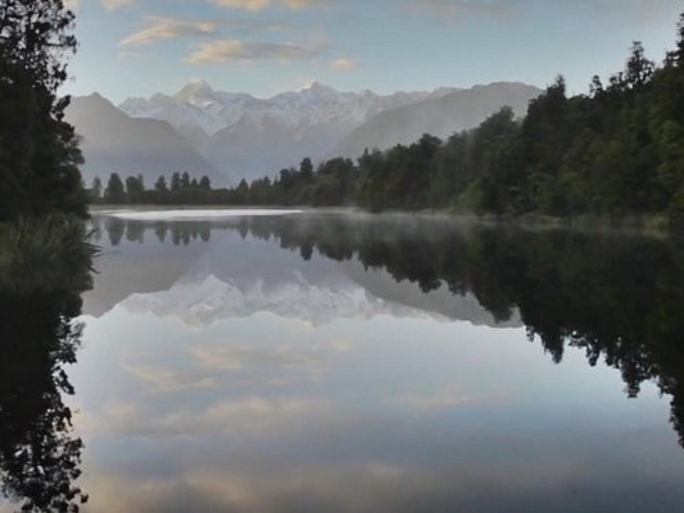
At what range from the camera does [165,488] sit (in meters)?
8.79

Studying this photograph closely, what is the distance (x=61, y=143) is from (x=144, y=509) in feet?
131

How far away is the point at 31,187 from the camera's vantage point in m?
39.9

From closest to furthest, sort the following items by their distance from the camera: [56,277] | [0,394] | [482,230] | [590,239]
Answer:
[0,394], [56,277], [590,239], [482,230]

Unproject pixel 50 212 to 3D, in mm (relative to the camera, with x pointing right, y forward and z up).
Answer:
(-13688, 41531, 2055)

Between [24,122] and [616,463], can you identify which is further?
[24,122]

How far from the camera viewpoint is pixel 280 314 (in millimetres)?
24434

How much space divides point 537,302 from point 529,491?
1617 cm

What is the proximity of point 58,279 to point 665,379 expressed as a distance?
24214 millimetres

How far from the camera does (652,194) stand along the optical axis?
74.1 metres

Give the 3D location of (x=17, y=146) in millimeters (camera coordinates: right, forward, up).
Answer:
(-12843, 35023, 4369)

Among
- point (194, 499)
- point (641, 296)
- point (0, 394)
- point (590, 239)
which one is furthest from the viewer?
point (590, 239)

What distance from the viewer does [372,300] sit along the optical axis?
89.9 ft

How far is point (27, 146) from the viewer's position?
116 feet

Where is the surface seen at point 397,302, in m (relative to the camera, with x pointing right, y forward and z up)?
(1.71, 26.62, -1.43)

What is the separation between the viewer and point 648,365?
1483 cm

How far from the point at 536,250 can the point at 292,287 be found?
66.1ft

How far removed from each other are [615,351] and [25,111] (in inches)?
1039

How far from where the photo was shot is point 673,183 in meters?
66.2

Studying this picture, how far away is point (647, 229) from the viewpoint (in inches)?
2809

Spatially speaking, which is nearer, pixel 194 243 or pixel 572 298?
pixel 572 298

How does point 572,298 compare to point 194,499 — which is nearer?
point 194,499

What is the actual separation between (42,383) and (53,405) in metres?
1.58
